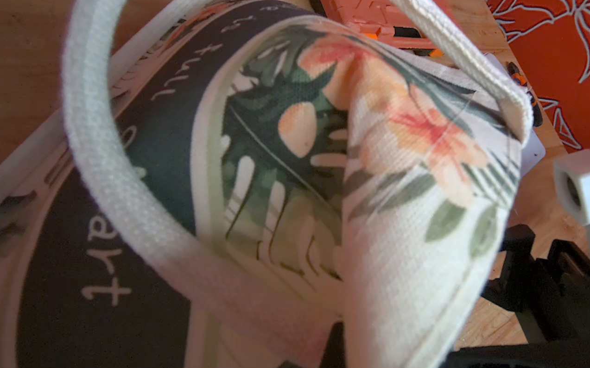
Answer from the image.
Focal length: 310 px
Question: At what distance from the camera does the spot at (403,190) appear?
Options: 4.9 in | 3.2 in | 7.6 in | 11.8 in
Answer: 3.2 in

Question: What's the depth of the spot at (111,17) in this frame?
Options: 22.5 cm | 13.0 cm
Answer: 13.0 cm

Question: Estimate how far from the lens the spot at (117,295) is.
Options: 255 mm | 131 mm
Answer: 131 mm

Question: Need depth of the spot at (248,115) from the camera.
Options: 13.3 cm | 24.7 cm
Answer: 13.3 cm

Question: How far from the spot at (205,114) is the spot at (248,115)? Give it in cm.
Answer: 1.9 cm

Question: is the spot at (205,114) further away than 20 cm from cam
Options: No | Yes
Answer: No

